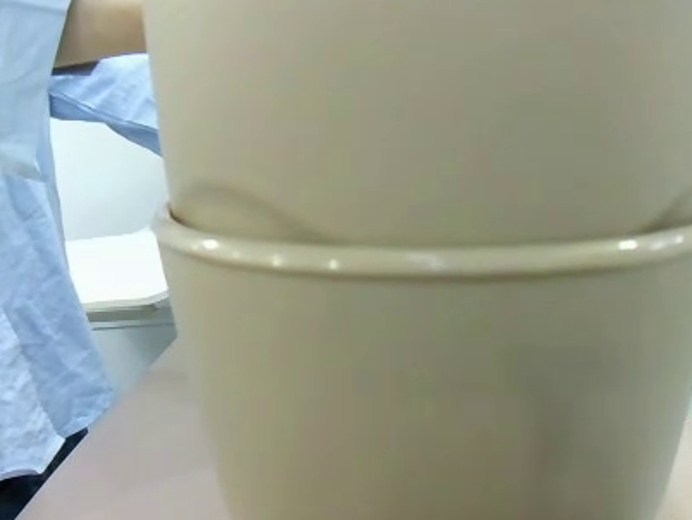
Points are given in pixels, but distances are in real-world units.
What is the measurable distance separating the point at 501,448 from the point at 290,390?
0.024 metres

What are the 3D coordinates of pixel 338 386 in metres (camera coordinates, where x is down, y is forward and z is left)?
(0.013, 0.064, 0.001)

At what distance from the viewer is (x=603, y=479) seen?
0.223 ft

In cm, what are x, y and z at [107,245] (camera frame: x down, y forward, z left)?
(-4.9, 160.8, 64.4)

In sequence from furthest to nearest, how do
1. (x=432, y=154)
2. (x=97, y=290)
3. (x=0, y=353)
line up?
1. (x=97, y=290)
2. (x=0, y=353)
3. (x=432, y=154)

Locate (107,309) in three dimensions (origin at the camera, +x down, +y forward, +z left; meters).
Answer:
(0.085, 1.119, 0.451)

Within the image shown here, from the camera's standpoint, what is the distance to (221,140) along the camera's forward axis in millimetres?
63

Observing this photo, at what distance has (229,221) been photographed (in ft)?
0.215

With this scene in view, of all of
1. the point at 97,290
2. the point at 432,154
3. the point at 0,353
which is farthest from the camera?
the point at 97,290

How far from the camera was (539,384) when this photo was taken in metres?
0.061

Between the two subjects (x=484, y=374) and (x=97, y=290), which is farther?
(x=97, y=290)

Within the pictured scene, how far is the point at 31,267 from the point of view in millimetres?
625

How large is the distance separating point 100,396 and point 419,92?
0.727m

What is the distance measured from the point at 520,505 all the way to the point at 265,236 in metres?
0.042

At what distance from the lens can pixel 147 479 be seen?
51.4 cm

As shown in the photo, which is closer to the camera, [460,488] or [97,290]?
[460,488]

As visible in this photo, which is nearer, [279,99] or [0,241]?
[279,99]

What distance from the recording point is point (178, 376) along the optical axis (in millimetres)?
724

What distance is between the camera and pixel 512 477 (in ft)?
0.215

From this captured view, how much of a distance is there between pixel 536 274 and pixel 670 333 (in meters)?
0.021

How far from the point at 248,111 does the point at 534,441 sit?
0.046 meters

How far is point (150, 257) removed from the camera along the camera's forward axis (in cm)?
141.6
